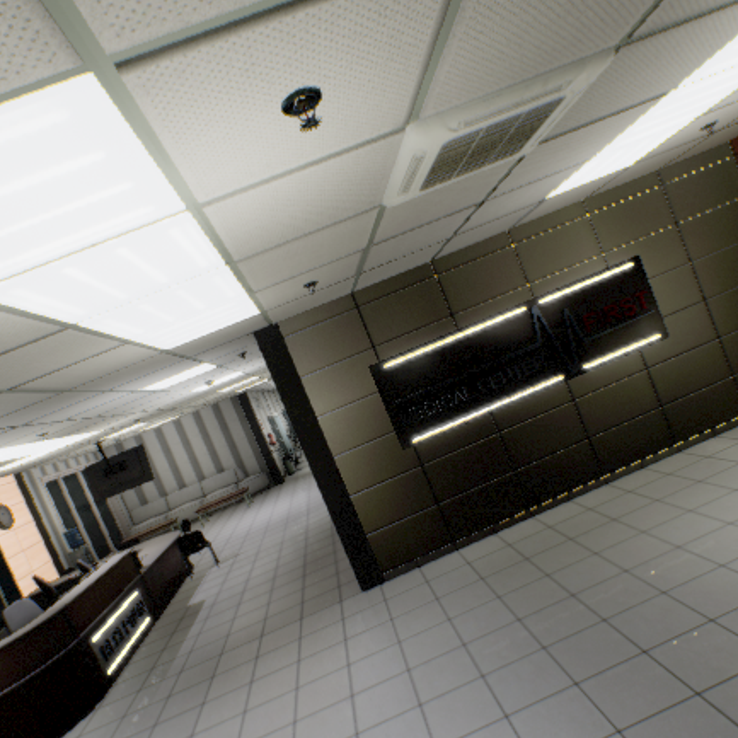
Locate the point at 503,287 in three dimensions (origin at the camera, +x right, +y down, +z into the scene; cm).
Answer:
(160, -95, 659)

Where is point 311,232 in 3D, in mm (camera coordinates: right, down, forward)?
(-358, -822, 3408)

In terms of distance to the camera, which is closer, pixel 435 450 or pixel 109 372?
pixel 109 372

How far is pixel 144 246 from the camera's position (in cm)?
250

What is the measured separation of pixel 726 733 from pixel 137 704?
554 centimetres

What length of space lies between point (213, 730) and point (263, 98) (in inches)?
196

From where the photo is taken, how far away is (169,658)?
21.5 feet

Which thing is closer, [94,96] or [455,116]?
[94,96]

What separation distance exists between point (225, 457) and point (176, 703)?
42.2 ft

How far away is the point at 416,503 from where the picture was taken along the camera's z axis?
6.37 metres

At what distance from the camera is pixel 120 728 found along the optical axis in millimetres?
5236

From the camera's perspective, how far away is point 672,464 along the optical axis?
21.0 feet

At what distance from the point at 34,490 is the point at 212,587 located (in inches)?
266

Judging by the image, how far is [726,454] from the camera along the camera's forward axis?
20.0 feet

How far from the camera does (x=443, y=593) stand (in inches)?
212

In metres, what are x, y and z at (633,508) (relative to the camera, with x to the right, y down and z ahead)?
(2.76, 1.48, 5.64)

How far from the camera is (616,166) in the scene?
5.42 metres

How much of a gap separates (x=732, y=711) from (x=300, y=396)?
4663 mm

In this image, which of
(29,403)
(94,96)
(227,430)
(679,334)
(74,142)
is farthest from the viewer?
(227,430)

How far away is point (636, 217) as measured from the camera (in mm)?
6795

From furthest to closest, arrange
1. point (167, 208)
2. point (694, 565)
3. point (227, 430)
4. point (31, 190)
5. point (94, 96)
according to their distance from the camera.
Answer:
1. point (227, 430)
2. point (694, 565)
3. point (167, 208)
4. point (31, 190)
5. point (94, 96)

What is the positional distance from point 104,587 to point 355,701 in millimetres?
4725

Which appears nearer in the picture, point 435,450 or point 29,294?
point 29,294
